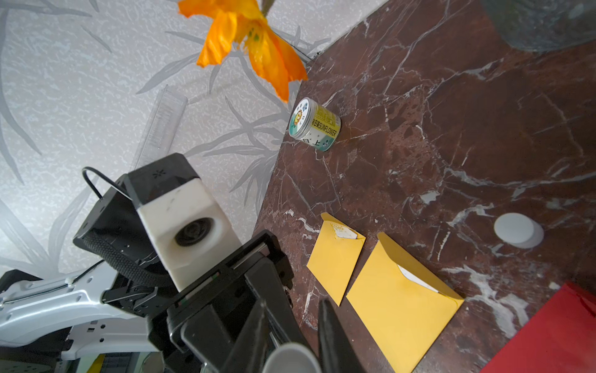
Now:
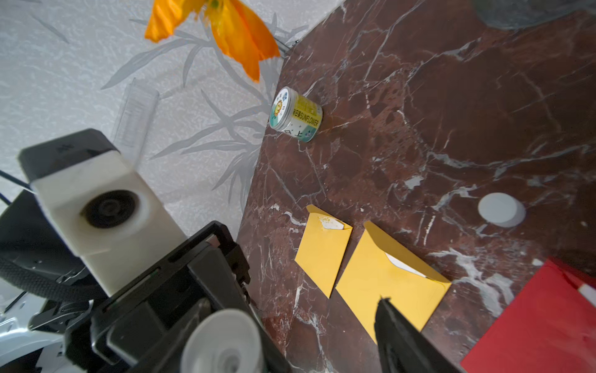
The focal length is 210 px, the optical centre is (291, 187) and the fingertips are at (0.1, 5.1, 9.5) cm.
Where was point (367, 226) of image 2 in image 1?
[381, 237]
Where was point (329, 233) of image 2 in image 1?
[342, 242]
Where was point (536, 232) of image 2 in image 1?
[554, 255]
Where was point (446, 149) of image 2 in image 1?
[464, 167]
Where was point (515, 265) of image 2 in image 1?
[531, 287]
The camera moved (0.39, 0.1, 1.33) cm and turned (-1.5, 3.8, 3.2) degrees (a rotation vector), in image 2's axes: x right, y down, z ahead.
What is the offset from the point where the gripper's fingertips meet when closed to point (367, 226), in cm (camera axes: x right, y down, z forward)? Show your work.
Same point in image 1: (381, 237)
Lens distortion: small
Corrected for the turn = (381, 237) rotated by (1.5, -3.8, -3.2) degrees = (367, 225)
Parallax in y = 225 − 226 = -1 px, too small to triangulate
Depth by eye ≈ 27.3 cm
Right of the camera ≈ 10.0 cm
Down from the camera ≈ 4.7 cm
Offset = (right, down, depth) − fingertips = (10.0, 4.7, 27.3) − (0.1, 5.1, 9.5) = (9.9, -0.4, 17.8) cm
Between the fingers? no
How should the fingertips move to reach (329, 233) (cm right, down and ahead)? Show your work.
Same point in image 1: (342, 242)
Lens distortion: small
Corrected for the turn = (342, 242) rotated by (1.5, -3.8, -3.2) degrees = (330, 233)
Parallax in x = 330 − 329 = 1 px, too small to triangulate
Depth by eye ≈ 34.9 cm
Right of the camera ≈ 6.4 cm
Down from the camera ≈ 7.1 cm
Offset = (right, down, depth) − fingertips = (6.4, 7.1, 34.9) − (0.1, 5.1, 9.5) = (6.3, 2.0, 25.4) cm
Between the fingers? no
